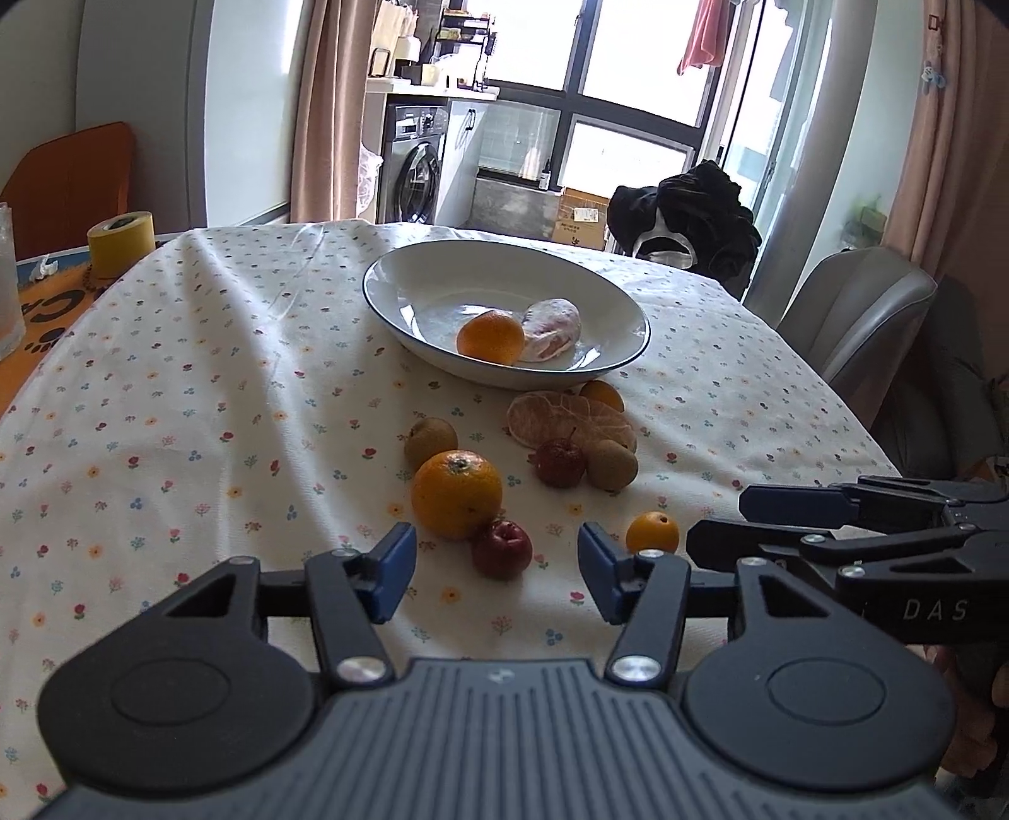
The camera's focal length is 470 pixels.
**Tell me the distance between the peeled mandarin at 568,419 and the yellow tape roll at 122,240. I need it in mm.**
~465 mm.

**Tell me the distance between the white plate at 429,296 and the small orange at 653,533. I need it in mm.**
~249 mm.

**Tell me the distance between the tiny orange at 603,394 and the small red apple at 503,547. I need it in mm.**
~132 mm.

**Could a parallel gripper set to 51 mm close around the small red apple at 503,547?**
Yes.

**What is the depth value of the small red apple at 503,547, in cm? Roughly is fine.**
~19 cm.

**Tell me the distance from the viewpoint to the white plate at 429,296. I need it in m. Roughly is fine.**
~0.36 m.

